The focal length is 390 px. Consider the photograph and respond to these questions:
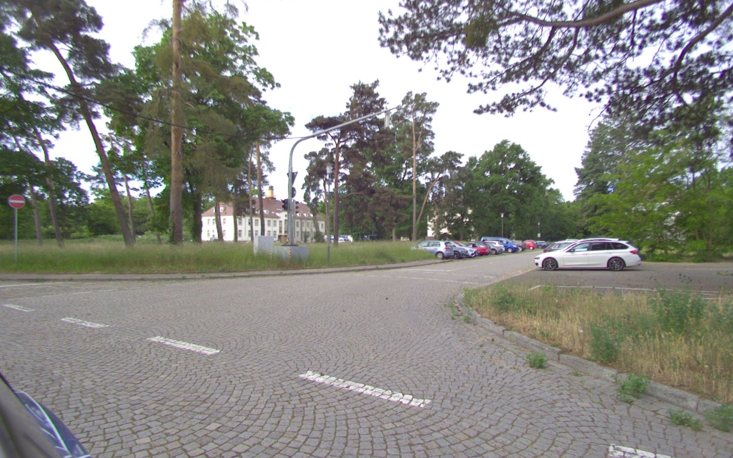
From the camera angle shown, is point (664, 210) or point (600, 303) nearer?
point (600, 303)

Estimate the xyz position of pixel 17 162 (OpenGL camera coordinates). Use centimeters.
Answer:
(-1652, 305, -1840)

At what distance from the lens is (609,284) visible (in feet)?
42.7

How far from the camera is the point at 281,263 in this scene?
62.8 feet

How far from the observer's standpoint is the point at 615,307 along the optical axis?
24.8ft

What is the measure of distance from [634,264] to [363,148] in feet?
84.7

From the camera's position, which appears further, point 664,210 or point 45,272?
point 664,210

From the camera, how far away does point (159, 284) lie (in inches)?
578

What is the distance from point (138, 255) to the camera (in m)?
17.1

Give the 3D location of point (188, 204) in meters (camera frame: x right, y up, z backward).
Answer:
(-12.63, 1.70, -27.80)

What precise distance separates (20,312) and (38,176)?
55.0 ft

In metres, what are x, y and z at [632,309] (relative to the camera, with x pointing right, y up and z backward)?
(4.72, -1.38, -7.03)

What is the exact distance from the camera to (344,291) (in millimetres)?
11691

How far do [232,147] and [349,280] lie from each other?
814 inches

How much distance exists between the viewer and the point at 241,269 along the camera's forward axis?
18.3 meters

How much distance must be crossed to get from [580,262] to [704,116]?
880cm

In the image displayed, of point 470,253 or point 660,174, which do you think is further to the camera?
point 470,253

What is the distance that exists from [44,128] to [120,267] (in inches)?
343

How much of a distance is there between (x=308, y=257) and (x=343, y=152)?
1647 cm

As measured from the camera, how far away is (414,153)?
56.7 meters

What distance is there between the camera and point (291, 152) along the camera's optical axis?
67.0ft

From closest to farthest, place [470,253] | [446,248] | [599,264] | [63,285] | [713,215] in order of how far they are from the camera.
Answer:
1. [63,285]
2. [599,264]
3. [713,215]
4. [446,248]
5. [470,253]

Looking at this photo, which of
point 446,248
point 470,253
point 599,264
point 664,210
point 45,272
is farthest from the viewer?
point 470,253
